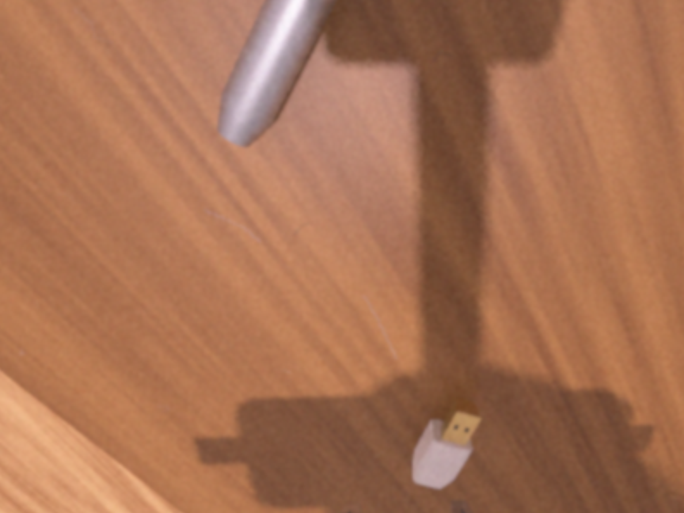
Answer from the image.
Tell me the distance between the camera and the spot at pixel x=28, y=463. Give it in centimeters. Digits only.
16.7
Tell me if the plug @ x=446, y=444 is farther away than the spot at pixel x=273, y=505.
No
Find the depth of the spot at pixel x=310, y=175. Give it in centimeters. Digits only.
11.9
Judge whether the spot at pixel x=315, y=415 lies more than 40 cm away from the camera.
No
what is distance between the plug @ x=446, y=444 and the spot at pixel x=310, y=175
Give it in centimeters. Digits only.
8.7
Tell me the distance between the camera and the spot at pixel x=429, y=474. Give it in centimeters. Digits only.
14.1
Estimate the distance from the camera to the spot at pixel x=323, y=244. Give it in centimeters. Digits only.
12.5
